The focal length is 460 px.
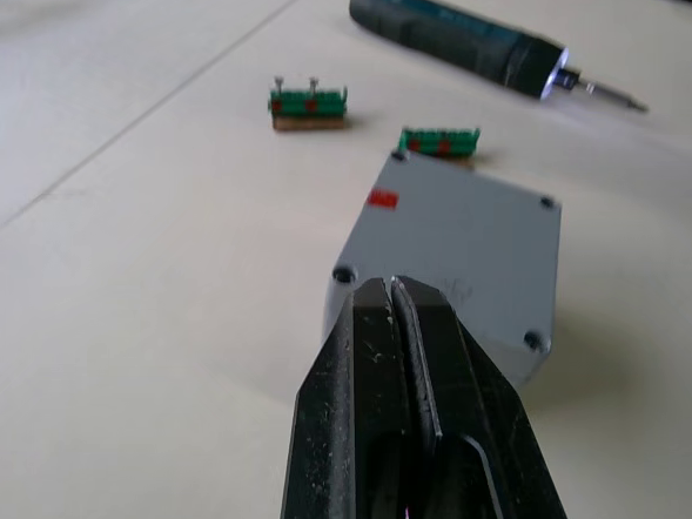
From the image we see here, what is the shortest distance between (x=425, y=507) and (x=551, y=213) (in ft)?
0.47

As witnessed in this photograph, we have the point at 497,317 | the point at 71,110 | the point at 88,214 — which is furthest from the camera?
the point at 71,110

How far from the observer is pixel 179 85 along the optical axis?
0.940 feet

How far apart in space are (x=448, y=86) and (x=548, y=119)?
7.3 centimetres

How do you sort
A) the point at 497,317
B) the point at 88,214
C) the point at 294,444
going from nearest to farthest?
the point at 294,444 < the point at 497,317 < the point at 88,214

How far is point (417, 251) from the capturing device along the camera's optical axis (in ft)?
0.51

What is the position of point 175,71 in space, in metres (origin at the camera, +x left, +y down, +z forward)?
(0.110, -0.122, 0.295)

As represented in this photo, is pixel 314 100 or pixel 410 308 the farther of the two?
pixel 314 100

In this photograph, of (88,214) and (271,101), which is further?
(271,101)

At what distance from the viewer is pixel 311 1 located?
15.26 inches

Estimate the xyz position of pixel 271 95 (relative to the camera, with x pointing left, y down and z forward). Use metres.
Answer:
(0.043, -0.094, 0.265)

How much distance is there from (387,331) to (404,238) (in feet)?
0.30

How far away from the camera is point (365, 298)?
0.259 feet

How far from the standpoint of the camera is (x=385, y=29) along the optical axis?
349 mm

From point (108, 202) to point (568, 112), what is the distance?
30.6 cm

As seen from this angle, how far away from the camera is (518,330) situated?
14.1 centimetres

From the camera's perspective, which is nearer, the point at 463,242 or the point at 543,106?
the point at 463,242

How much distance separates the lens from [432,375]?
62 mm

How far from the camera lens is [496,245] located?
162mm

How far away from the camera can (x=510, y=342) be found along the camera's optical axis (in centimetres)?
13.8

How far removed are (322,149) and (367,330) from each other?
0.21 metres

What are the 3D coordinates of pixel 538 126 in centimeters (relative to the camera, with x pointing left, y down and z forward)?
(-13.2, -9.1, 31.3)

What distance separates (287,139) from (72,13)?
0.20m
